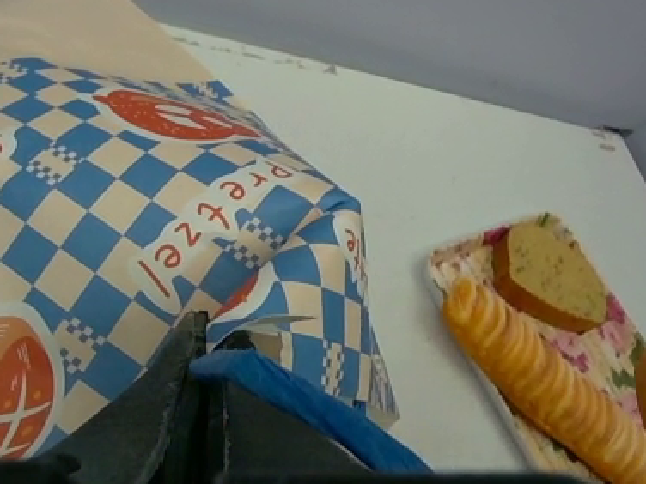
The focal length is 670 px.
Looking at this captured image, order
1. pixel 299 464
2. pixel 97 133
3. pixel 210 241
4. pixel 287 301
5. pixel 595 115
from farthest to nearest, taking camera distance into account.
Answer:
pixel 595 115 > pixel 97 133 > pixel 210 241 > pixel 287 301 > pixel 299 464

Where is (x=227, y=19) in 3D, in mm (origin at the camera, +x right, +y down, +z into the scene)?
(-89, -207, 610)

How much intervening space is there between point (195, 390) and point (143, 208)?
0.09m

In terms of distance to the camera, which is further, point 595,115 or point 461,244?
point 595,115

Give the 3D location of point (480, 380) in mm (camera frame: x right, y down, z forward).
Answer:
(121, 108, 540)

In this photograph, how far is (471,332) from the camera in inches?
20.36

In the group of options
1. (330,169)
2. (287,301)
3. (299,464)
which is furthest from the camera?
(330,169)

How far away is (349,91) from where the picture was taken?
25.34 inches

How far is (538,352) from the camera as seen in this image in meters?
0.53

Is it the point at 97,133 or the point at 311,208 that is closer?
the point at 311,208

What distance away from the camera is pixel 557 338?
0.61m

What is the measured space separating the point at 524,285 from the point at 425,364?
0.417 feet

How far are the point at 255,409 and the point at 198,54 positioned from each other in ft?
1.68

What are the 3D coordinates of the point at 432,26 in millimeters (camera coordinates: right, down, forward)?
(108, -216, 675)

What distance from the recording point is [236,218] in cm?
17.2

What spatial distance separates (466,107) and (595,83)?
19.0 cm

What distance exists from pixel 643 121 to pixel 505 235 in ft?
1.38

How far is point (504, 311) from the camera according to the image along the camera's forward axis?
529 mm

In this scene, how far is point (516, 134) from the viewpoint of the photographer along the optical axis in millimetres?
761

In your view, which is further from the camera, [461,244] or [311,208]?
[461,244]

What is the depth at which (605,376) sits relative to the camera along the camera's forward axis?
622 mm

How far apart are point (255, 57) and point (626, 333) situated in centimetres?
43.5

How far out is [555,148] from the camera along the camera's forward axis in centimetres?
78.8
